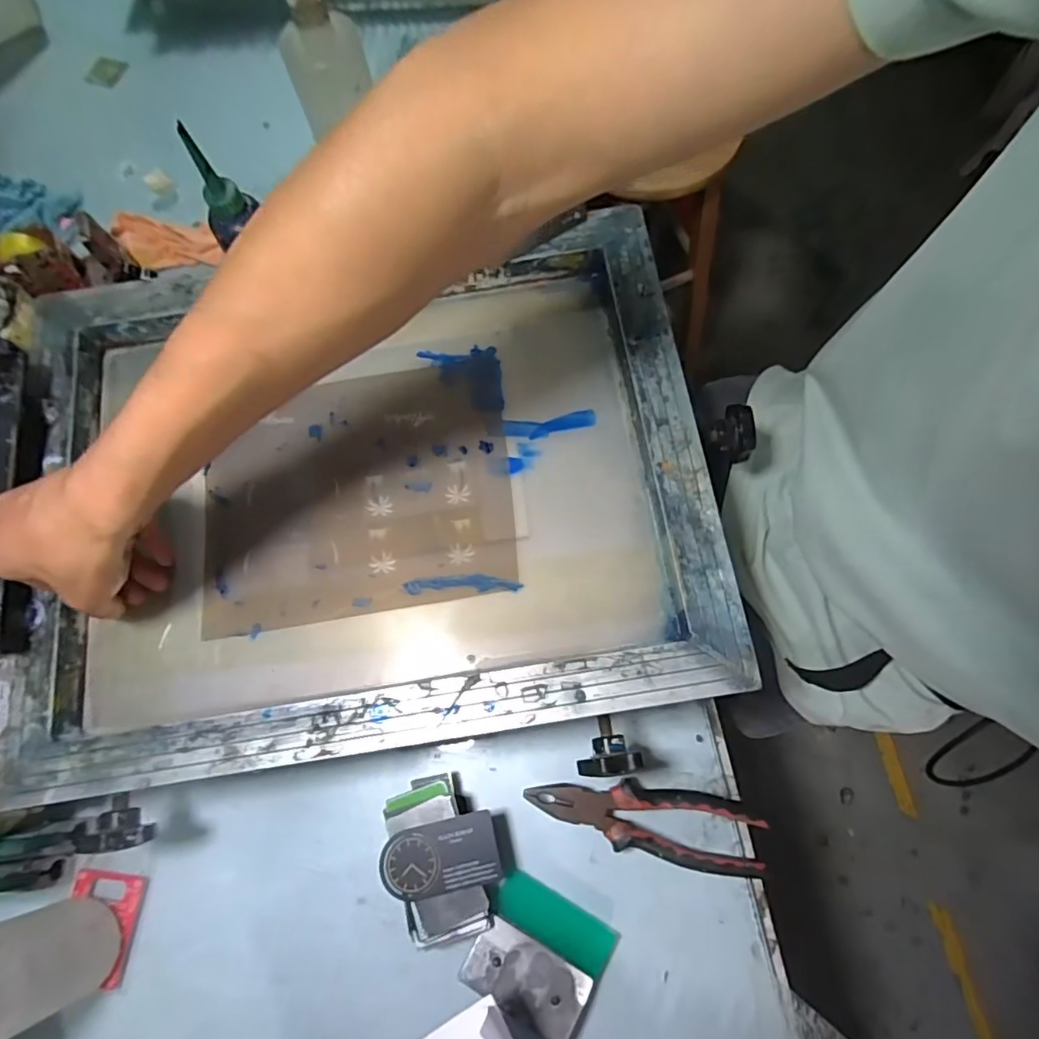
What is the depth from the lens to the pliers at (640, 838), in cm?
44.0
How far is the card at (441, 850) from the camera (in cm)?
41.4
